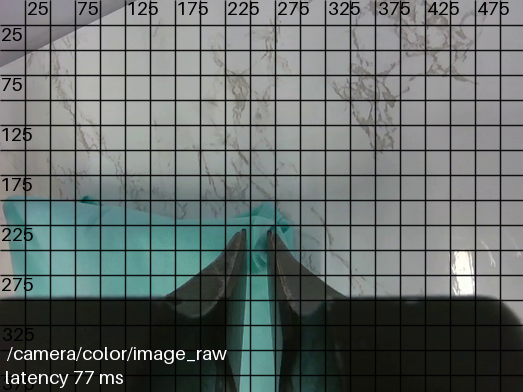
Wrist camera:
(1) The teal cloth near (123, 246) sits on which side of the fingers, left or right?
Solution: To bring the tool in line with the teal cloth near (123, 246), nudge it left.
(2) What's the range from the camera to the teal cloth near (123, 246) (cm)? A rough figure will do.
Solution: The depth of the teal cloth near (123, 246) is 20 cm.
